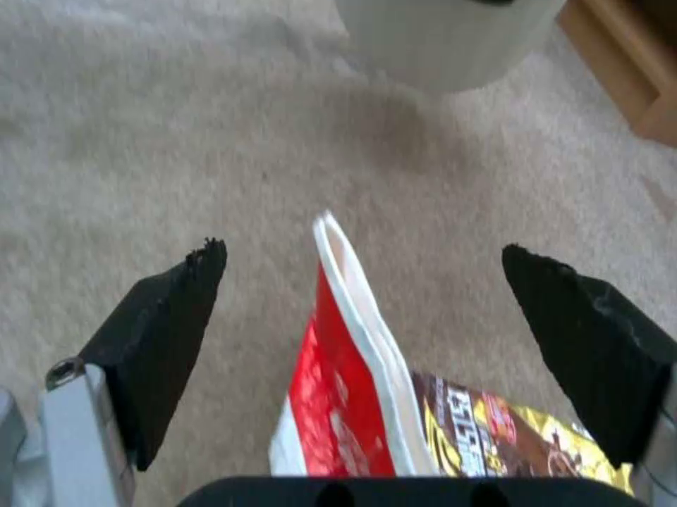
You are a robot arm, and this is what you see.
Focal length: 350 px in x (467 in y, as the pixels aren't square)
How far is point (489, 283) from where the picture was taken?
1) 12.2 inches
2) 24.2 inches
1) 12.2 inches
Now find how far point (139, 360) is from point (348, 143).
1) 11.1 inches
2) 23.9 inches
1) 11.1 inches
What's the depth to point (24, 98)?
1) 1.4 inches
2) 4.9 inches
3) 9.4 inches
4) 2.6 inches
3) 9.4 inches
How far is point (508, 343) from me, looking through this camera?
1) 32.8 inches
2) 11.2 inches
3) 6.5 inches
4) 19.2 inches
2) 11.2 inches
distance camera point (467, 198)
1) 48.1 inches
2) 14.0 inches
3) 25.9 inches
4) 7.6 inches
2) 14.0 inches
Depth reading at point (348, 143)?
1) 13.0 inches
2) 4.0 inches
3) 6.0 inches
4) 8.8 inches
1) 13.0 inches
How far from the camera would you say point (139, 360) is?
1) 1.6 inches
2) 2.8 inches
2) 2.8 inches
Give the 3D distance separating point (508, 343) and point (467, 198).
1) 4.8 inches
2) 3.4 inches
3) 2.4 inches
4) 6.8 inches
1) 4.8 inches
